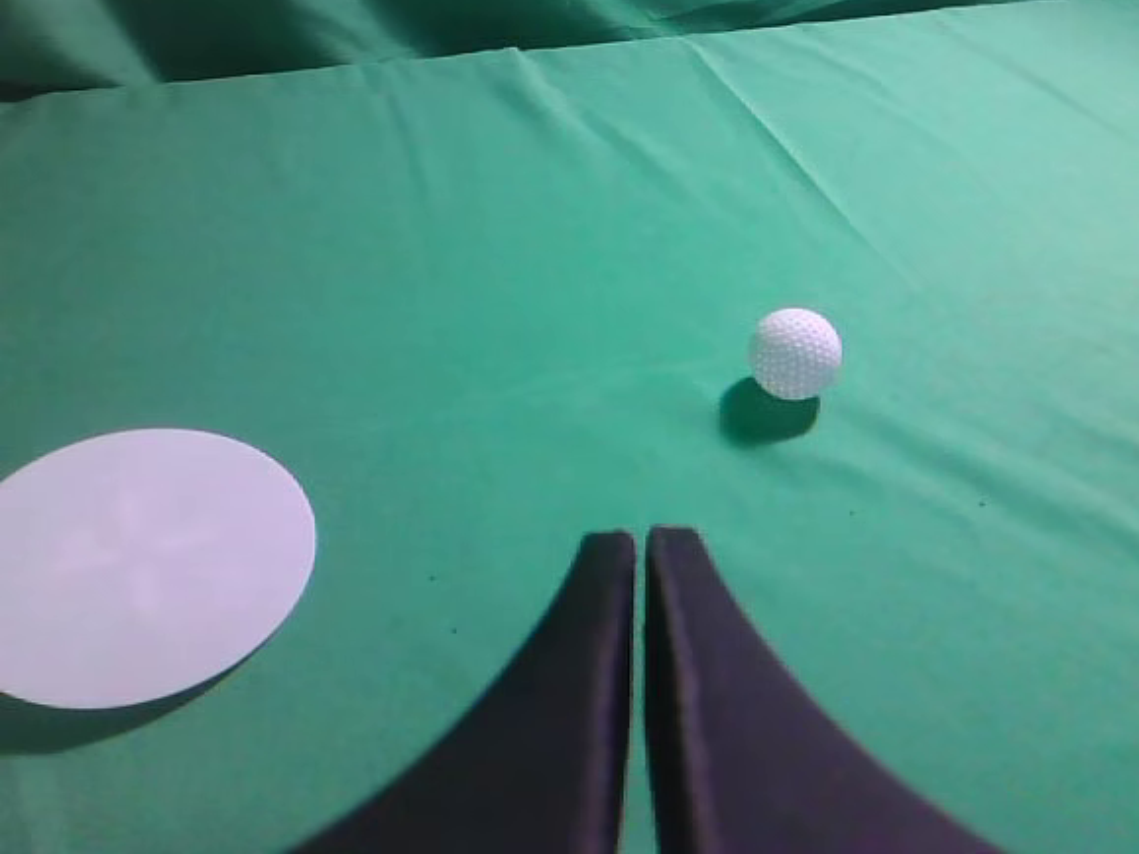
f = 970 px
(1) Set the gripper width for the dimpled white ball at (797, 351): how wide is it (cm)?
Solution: 3.7 cm
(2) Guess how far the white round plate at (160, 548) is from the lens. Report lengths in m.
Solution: 0.342 m
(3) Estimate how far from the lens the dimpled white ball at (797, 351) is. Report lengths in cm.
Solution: 39.7 cm
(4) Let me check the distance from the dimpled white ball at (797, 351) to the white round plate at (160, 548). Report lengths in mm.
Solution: 249 mm
